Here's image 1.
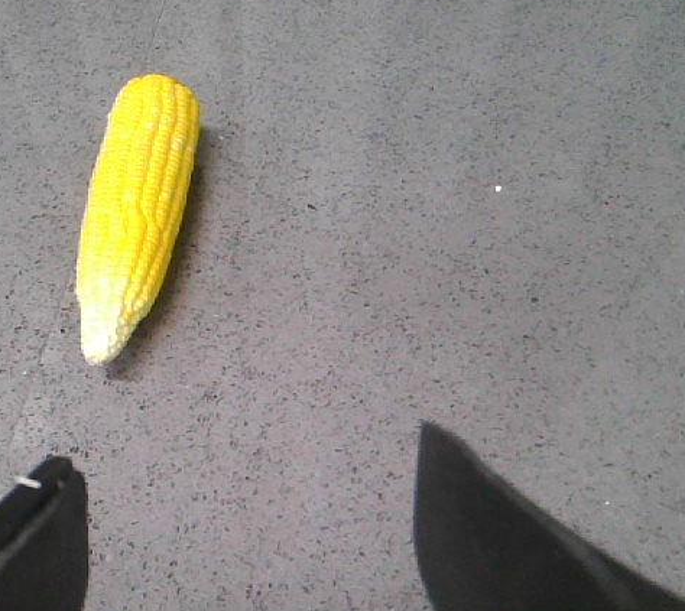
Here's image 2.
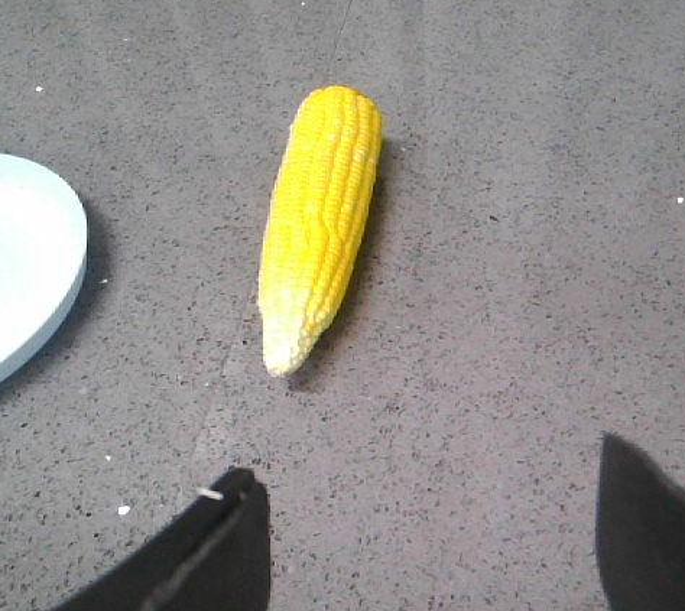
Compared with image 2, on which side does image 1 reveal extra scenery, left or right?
Right
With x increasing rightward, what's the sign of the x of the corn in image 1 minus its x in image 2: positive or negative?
Negative
